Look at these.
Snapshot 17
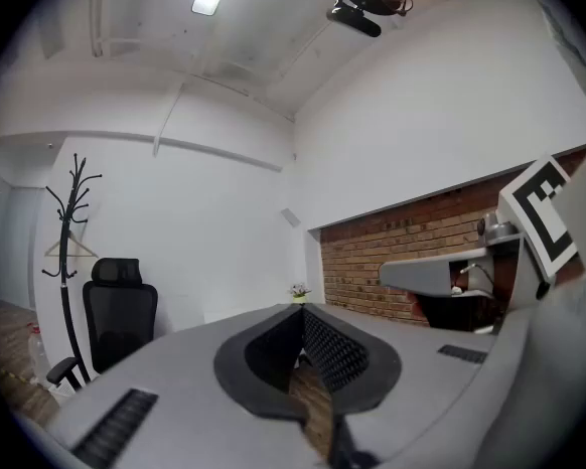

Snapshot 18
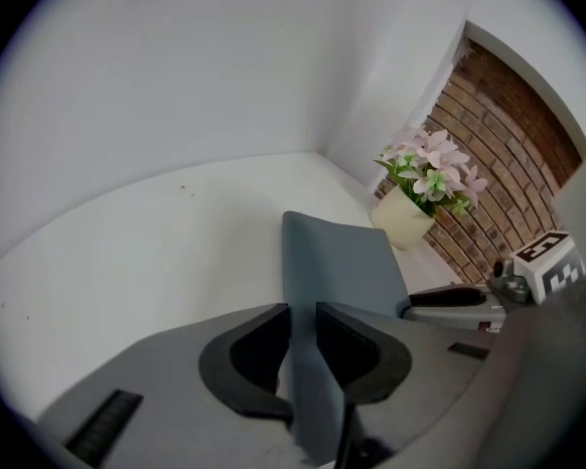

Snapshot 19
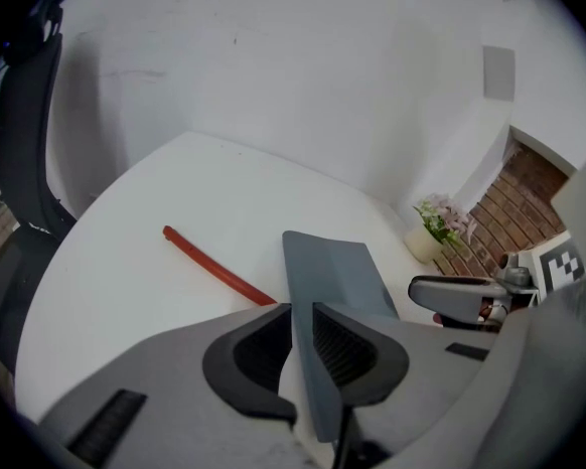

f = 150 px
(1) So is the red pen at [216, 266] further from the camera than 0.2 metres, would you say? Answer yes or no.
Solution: No.
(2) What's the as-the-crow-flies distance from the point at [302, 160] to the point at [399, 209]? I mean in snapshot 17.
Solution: Around 1.25 metres.
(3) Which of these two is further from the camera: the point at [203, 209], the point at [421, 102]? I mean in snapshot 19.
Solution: That's the point at [421, 102].
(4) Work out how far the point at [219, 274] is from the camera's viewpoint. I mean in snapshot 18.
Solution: It's 0.12 metres away.
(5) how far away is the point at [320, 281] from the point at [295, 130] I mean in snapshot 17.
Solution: About 2.06 metres.
